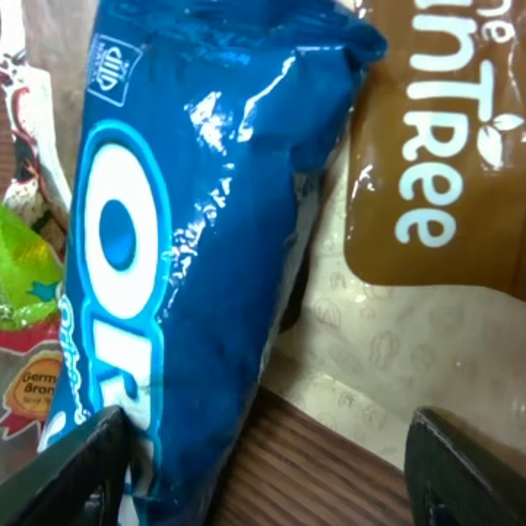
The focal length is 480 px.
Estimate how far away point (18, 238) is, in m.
0.157
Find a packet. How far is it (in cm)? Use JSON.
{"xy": [225, 78], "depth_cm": 7.4}
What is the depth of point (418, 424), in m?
0.087
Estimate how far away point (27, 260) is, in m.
0.162
